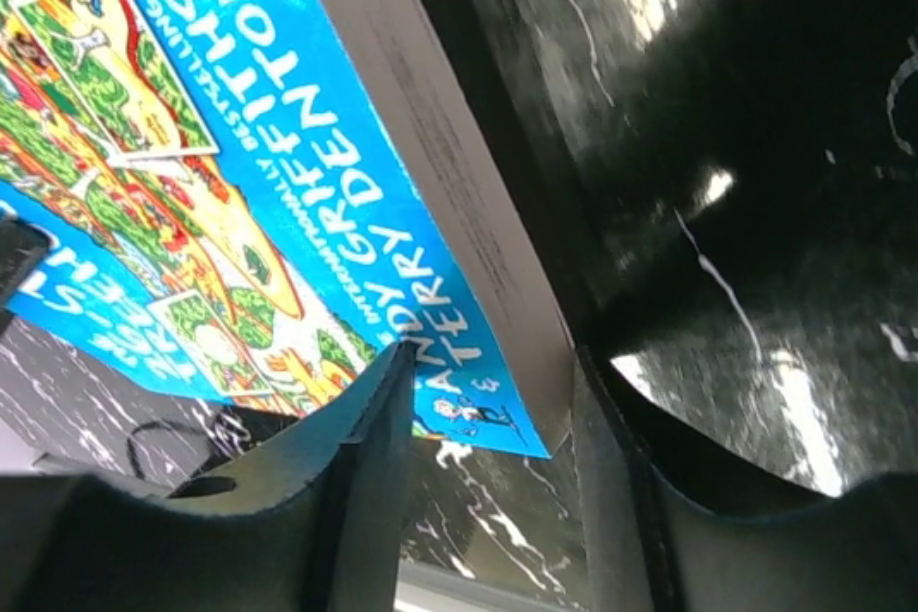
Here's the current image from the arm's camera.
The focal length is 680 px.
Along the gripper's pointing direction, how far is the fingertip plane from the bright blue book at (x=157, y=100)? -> 30 millimetres.
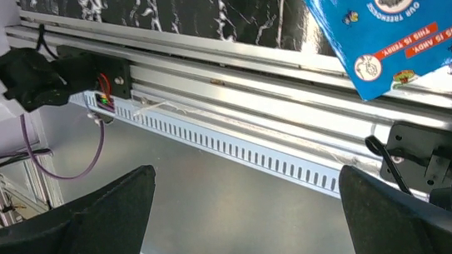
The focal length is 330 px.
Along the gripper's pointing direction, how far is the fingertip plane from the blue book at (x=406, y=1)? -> 149 millimetres.
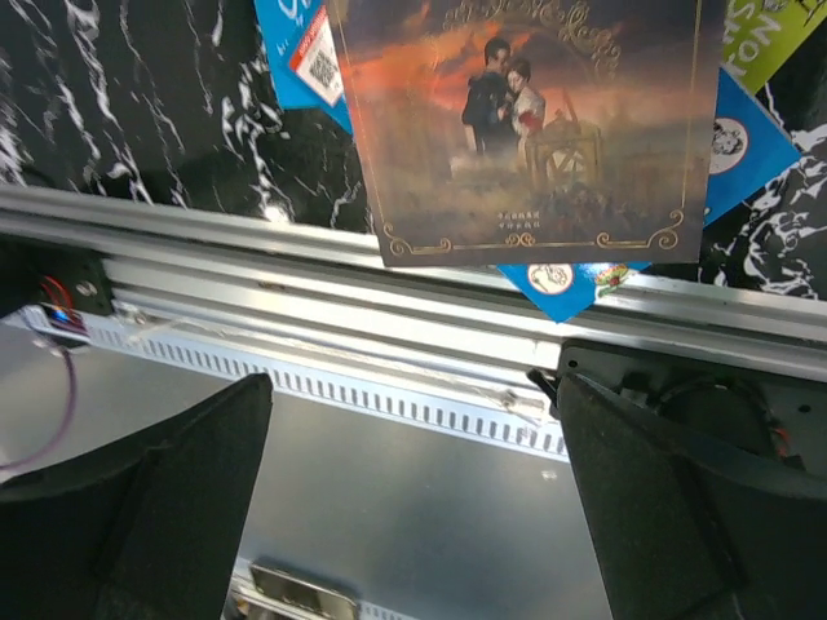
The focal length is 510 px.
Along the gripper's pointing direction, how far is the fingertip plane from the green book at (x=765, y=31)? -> 130 millimetres.
